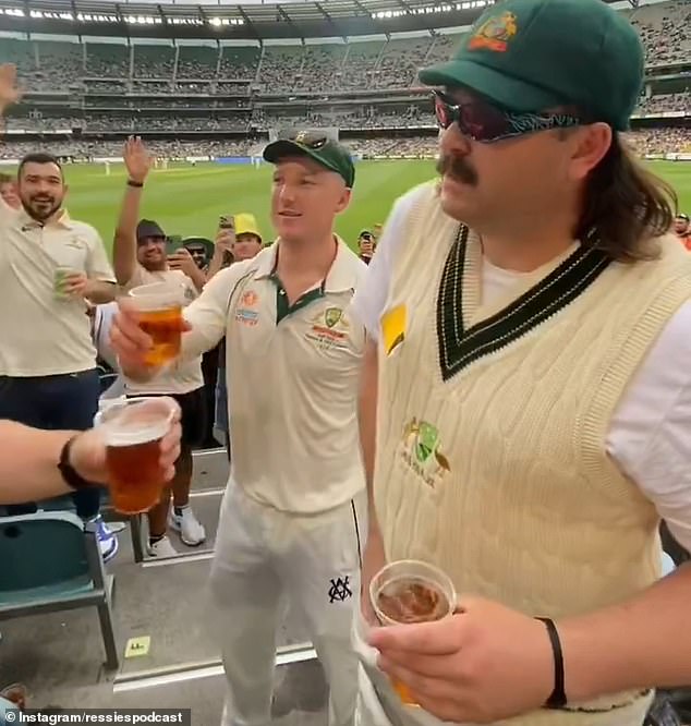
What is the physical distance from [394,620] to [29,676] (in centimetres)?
226

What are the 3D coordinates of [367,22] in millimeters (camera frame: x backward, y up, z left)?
(-28156, 14877, -976)

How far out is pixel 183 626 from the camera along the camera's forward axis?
2766 millimetres

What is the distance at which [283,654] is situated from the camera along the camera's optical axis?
260cm

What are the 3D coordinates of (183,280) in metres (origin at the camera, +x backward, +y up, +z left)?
(-4.02, 0.51, 1.01)

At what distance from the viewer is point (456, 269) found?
109 cm

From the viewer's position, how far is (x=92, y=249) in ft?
11.4

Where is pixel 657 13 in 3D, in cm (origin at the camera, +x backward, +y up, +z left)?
(-2617, 1418, -1268)

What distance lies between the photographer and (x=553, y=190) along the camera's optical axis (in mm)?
965

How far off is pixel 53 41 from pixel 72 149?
423 centimetres

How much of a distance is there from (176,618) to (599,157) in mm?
2594

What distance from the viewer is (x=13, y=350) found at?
3189 millimetres

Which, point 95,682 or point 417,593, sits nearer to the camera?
point 417,593

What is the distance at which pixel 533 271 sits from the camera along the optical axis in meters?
0.97

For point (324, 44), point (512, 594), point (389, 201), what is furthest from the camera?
point (324, 44)

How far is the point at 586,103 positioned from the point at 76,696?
2553 mm

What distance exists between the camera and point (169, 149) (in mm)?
30141

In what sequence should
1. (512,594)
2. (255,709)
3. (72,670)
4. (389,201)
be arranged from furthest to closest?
(389,201) → (72,670) → (255,709) → (512,594)

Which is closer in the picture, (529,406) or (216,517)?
(529,406)

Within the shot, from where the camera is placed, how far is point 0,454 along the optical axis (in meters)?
1.36

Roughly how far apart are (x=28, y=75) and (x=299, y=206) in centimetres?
2934

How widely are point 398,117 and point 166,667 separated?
30925mm

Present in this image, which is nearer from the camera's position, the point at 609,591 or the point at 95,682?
the point at 609,591
